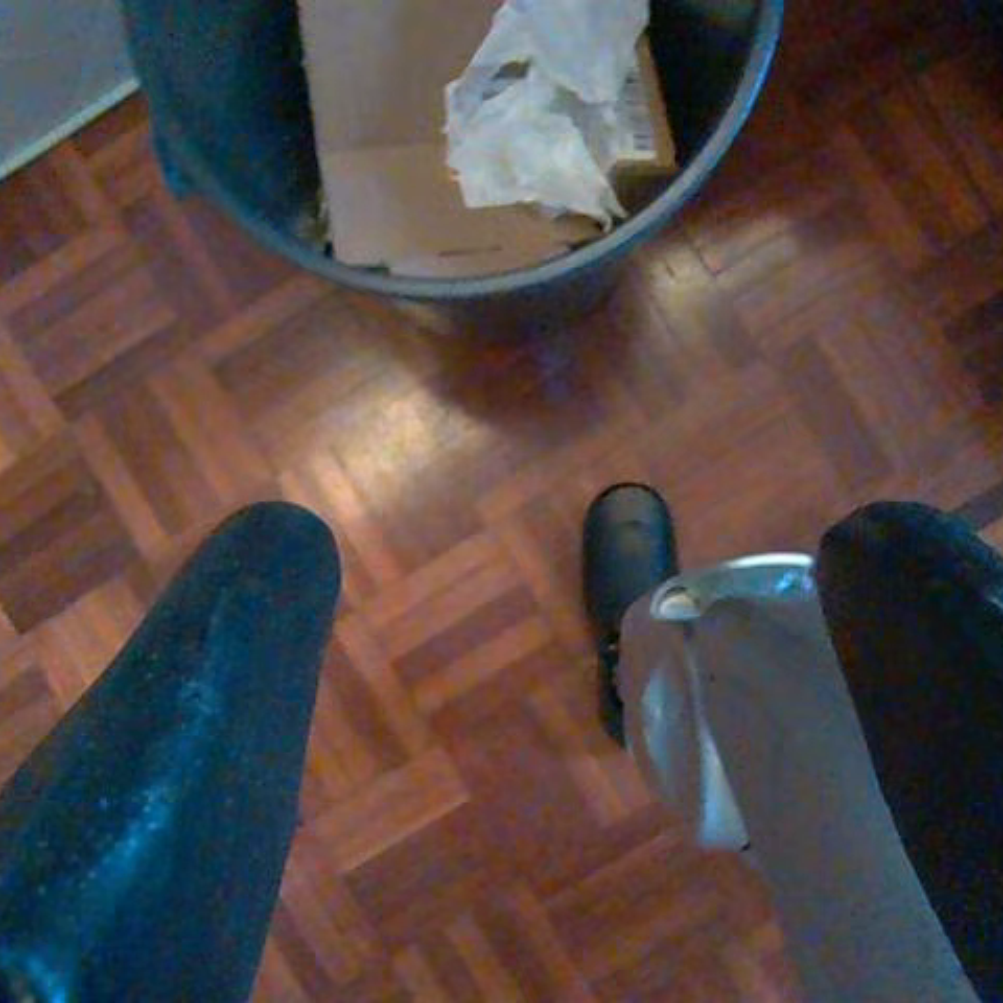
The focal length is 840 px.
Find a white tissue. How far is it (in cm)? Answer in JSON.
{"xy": [538, 130], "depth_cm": 48.7}
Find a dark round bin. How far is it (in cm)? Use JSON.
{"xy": [216, 61], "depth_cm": 44.6}
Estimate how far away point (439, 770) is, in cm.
63.7
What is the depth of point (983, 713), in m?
0.069
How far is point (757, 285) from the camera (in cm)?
63.4
